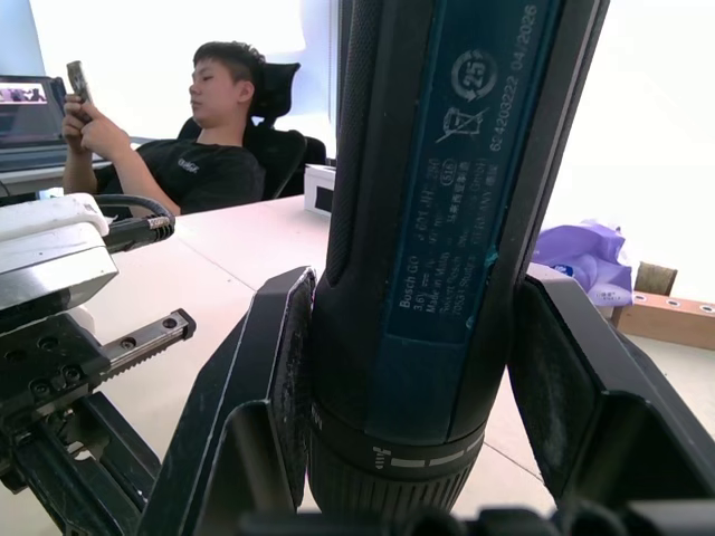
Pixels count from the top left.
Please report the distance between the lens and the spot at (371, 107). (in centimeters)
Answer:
The camera is 6.3cm from the spot at (371, 107).
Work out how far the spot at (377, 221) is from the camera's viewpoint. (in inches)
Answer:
Looks like 2.6in.
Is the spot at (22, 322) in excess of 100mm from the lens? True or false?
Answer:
True
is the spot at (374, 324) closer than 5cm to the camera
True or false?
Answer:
False
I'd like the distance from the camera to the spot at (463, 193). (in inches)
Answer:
Maybe 2.5in.
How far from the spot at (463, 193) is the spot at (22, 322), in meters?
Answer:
Approximately 0.149m.
